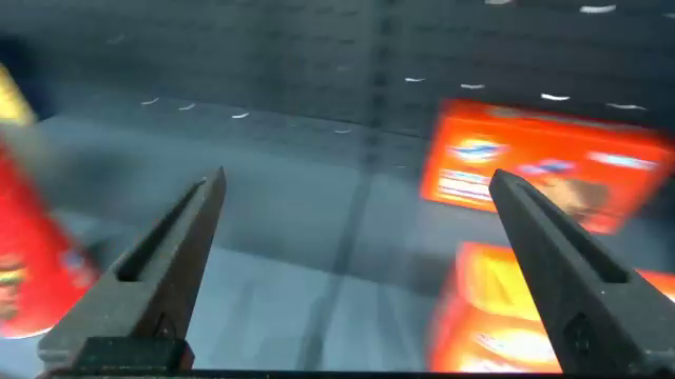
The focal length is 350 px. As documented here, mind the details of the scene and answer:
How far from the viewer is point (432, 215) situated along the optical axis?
0.383 m

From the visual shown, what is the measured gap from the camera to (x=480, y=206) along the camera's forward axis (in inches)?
15.33

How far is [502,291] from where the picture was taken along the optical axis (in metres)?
0.181

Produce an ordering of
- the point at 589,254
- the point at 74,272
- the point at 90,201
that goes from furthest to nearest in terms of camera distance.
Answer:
1. the point at 90,201
2. the point at 74,272
3. the point at 589,254

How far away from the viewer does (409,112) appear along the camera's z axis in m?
0.381

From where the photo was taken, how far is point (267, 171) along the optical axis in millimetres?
428

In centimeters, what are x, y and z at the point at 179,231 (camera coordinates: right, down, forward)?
(-4.1, 1.1, 9.1)

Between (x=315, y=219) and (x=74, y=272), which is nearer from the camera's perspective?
(x=74, y=272)

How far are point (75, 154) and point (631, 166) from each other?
612 mm

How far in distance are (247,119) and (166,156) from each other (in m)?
0.114

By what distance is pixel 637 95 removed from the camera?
12.71 inches

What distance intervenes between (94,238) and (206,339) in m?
0.168

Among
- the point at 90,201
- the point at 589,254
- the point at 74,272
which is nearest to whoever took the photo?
the point at 589,254

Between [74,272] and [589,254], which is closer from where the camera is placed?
[589,254]

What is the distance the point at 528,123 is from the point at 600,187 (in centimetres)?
10.2

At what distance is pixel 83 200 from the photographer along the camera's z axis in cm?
36.9

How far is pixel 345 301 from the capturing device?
0.293 meters

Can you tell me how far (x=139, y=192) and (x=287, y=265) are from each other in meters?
0.201

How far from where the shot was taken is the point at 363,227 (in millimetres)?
362

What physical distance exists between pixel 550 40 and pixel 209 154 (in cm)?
38.9

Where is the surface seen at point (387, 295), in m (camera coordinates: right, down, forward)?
(0.045, 0.093, 0.300)

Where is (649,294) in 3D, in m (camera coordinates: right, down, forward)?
(0.066, 0.022, 0.073)

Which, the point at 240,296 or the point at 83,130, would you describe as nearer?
the point at 240,296
